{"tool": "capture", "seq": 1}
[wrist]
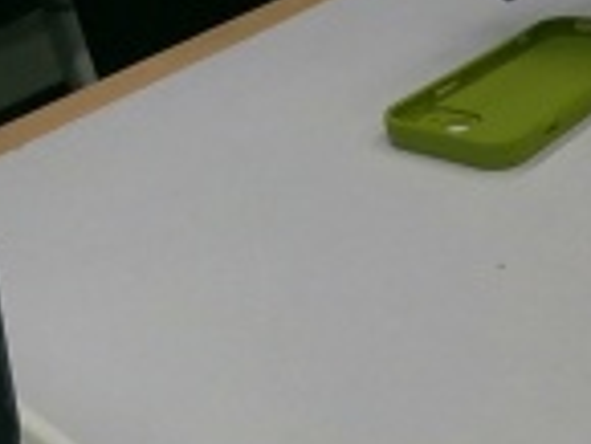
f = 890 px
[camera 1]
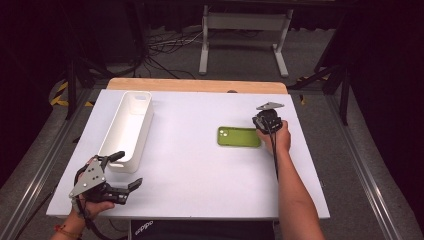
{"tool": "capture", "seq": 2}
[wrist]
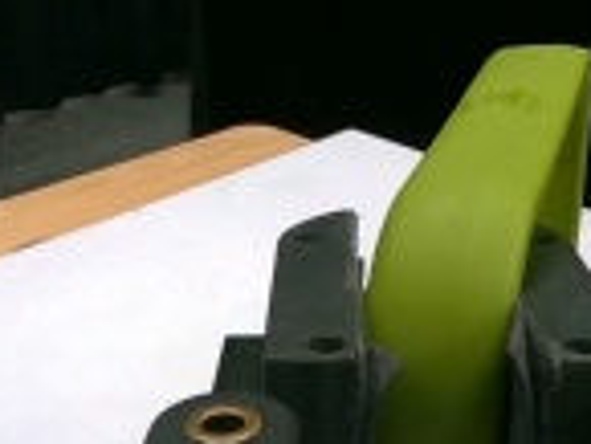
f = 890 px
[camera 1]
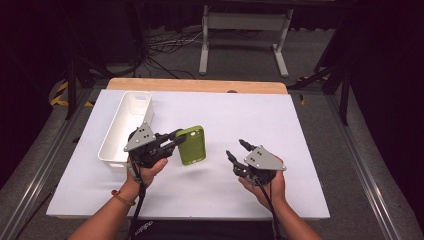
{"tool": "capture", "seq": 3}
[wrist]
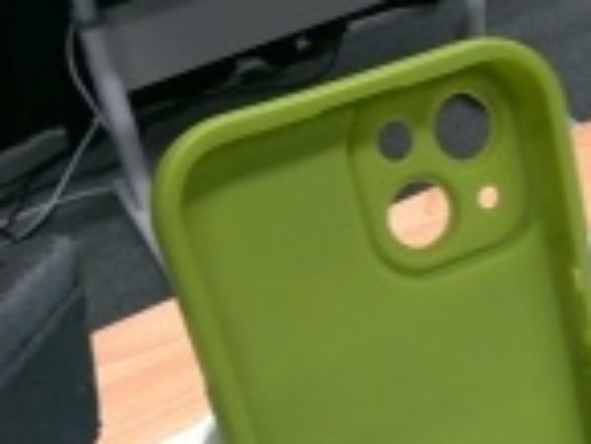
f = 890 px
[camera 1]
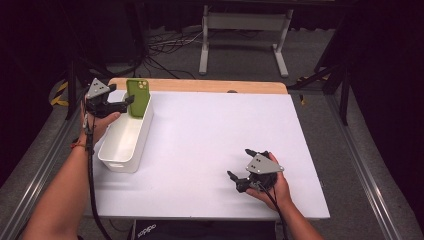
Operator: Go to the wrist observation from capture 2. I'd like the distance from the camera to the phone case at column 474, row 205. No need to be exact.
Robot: roughly 0.10 meters
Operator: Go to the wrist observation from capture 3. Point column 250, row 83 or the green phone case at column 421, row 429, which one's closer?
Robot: the green phone case at column 421, row 429
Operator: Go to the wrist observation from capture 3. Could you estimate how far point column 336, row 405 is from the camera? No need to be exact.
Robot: roughly 0.16 meters
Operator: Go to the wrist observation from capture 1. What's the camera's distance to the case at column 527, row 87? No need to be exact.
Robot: roughly 0.45 meters
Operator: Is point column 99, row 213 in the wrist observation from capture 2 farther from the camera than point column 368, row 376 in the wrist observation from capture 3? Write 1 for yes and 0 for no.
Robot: 1
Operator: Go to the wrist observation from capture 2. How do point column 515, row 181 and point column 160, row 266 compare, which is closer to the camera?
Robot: point column 515, row 181
